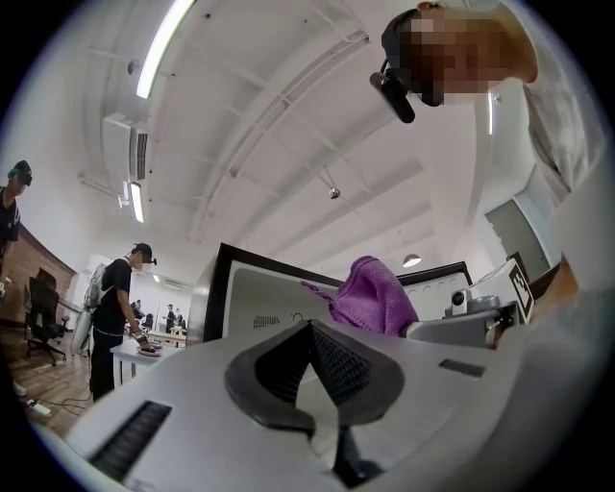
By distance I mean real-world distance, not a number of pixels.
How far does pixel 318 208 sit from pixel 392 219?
2.268 m

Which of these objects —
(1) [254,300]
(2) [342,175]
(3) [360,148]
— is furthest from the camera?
(2) [342,175]

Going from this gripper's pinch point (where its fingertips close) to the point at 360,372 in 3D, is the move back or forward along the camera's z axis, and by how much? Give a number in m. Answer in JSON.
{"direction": "back", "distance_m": 0.056}

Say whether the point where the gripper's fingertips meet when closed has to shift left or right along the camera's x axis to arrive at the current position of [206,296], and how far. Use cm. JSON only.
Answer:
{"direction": "left", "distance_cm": 15.3}

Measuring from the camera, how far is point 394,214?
3.757 meters

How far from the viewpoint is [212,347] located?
0.201 ft

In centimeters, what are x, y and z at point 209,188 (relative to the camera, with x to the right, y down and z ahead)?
(-212.6, -122.0, 264.3)

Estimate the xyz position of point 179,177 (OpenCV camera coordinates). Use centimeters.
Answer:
(-267.0, -141.8, 224.9)

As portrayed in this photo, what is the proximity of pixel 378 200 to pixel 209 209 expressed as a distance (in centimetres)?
417.7

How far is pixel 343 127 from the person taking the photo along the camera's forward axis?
2025 millimetres

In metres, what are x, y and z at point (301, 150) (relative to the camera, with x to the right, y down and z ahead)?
(-0.125, -1.715, 2.333)

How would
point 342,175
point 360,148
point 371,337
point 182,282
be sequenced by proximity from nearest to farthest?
point 371,337 → point 360,148 → point 342,175 → point 182,282

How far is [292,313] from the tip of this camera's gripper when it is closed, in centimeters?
41.6

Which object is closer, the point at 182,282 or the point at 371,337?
the point at 371,337

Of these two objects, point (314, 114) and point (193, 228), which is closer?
point (314, 114)

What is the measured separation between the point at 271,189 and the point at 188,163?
1.769 metres

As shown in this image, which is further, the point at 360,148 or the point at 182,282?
the point at 182,282

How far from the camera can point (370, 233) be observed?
440.5 cm

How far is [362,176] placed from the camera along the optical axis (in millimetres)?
2858

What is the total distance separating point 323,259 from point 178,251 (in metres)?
5.336

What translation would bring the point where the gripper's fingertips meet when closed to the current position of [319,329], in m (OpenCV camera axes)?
(0.000, 0.006, -0.016)

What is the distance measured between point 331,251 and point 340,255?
0.446 m

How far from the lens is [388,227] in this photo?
13.708 ft

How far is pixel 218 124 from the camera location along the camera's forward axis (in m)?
1.662

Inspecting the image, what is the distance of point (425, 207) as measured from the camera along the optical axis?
137.87 inches

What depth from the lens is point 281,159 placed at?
8.032 ft

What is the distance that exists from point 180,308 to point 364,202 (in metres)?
6.952
